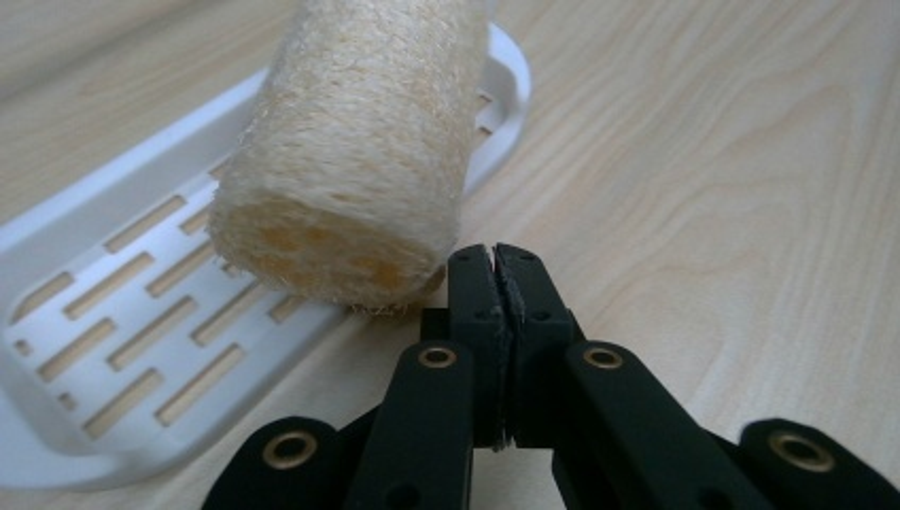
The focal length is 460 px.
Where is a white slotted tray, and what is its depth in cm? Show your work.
Pixel: (151, 338)
Edge pixels: (74, 183), (222, 428)
Span in pixels = √((222 - 74)² + (428 - 183)²) = 286 px
True span ≈ 6.9 cm
Depth = focal length · true span / span in pixels = 460 · 6.9 / 286 = 11.1 cm
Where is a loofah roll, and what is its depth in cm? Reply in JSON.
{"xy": [336, 213], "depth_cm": 8.1}
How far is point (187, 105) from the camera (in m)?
0.144
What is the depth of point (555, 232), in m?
0.134
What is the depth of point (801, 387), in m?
0.120
